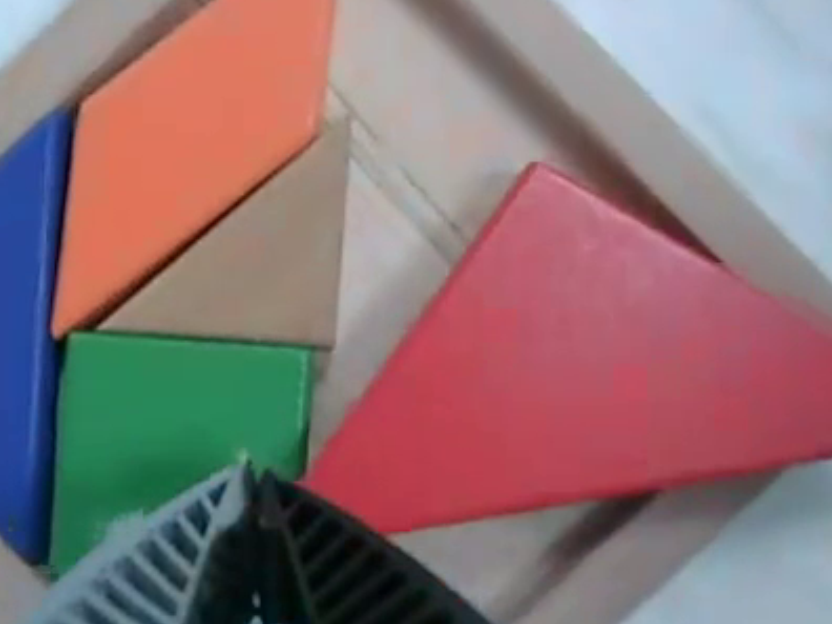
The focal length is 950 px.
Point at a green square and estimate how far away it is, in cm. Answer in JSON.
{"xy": [175, 425], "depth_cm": 13.2}
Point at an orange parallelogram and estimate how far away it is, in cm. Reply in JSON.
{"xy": [196, 120], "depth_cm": 13.3}
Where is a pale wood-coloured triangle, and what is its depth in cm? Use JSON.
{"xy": [251, 257], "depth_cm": 13.3}
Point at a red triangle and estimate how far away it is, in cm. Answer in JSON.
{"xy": [606, 362], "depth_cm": 12.5}
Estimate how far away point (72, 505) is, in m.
0.133
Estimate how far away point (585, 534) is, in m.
0.135
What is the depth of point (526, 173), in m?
0.128
